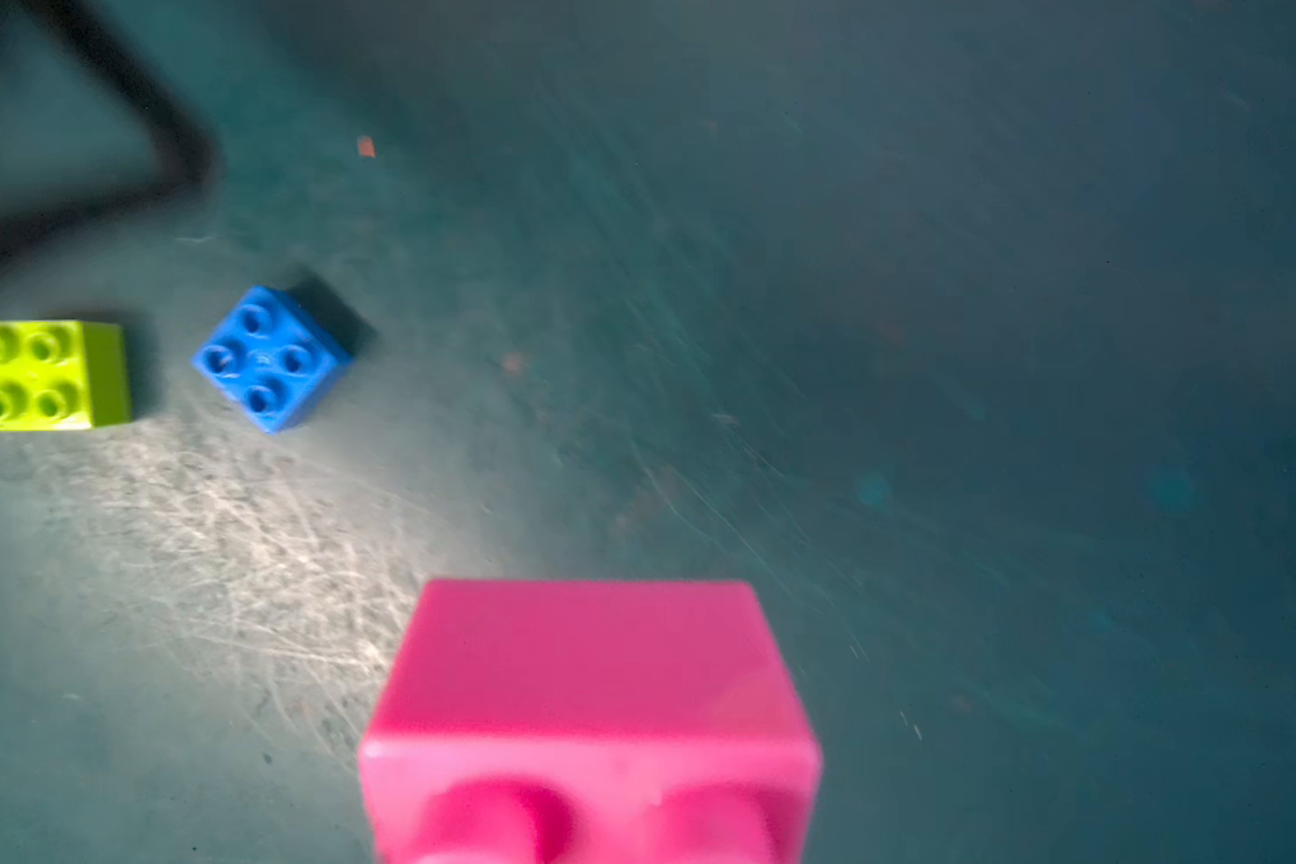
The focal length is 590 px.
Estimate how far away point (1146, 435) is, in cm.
22.8
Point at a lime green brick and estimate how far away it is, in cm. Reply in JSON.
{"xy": [48, 365], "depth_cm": 18.0}
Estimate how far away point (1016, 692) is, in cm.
24.1
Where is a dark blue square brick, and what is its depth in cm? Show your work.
Pixel: (271, 357)
Edge pixels: (233, 400), (310, 318)
Apparent size = √((310 − 233)² + (400 − 318)²) = 112 px
Physical size ≈ 3.6 cm
Distance from the camera = focal length × physical size / apparent size = 590 × 3.6 / 112 = 19.0 cm
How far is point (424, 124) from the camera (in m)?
0.198
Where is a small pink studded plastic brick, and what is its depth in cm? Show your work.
Pixel: (589, 758)
Edge pixels: (368, 811), (810, 811)
Apparent size = 810 − 368 = 442 px
Physical size ≈ 4.3 cm
Distance from the camera = focal length × physical size / apparent size = 590 × 4.3 / 442 = 5.7 cm
